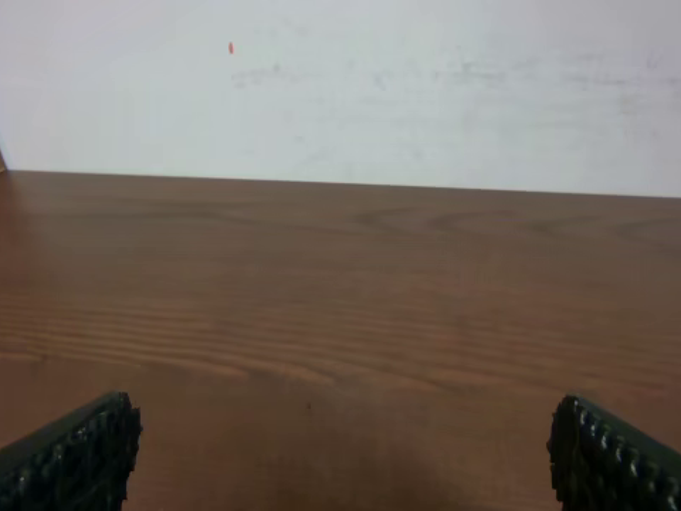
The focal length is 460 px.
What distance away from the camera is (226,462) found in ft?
0.881

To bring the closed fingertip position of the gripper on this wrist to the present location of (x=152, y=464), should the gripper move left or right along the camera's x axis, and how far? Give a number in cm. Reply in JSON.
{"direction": "left", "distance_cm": 11.0}

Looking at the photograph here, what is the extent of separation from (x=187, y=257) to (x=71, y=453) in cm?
40.4

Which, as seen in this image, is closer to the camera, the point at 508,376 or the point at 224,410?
the point at 224,410

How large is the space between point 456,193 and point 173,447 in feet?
1.465

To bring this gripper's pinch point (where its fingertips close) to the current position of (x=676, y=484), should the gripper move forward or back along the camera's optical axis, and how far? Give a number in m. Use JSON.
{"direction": "back", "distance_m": 0.035}

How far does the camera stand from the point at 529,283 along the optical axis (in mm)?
422

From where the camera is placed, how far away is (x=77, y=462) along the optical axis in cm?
7.5

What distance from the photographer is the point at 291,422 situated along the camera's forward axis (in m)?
0.292

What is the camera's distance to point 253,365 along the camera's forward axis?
1.097 feet

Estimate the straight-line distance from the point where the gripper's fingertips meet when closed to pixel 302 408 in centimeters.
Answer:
21.8

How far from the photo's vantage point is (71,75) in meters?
0.584

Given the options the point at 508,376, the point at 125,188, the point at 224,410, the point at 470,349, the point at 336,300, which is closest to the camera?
the point at 224,410

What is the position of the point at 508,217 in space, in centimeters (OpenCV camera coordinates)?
(19.7, -4.4, 53.6)

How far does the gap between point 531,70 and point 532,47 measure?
0.96 inches

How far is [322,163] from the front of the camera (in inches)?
24.08

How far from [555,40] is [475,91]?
9.9 centimetres

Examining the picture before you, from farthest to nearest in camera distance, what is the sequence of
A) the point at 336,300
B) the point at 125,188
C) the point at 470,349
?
the point at 125,188 → the point at 336,300 → the point at 470,349

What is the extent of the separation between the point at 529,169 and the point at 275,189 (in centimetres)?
32.9

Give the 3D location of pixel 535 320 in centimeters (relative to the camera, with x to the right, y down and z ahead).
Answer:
(16.1, 5.3, 37.8)

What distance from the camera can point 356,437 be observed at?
0.282 m

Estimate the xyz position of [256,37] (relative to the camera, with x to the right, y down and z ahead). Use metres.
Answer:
(-0.099, -0.255, 0.539)

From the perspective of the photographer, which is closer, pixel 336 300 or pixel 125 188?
pixel 336 300

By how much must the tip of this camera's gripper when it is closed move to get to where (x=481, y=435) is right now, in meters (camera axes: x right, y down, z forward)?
(0.087, 0.077, 0.187)

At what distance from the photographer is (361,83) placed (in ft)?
1.817

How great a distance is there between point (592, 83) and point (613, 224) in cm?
16.7

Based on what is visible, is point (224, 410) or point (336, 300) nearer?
point (224, 410)
